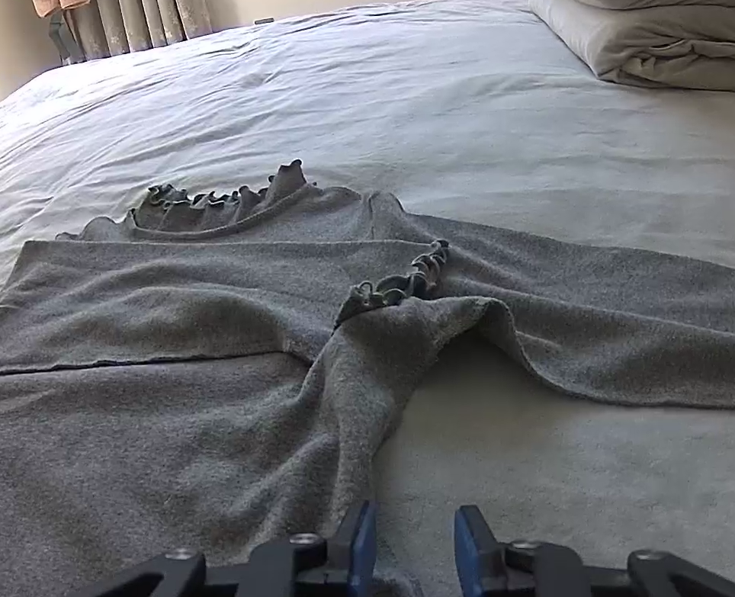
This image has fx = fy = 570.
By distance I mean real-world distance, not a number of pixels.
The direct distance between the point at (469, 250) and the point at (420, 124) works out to 9 in.
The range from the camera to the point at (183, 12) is 86 in.
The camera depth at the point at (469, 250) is 13 in.
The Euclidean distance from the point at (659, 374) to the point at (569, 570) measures 7 in.
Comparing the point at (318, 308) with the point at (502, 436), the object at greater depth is the point at (318, 308).
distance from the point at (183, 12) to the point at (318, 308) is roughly 95 in
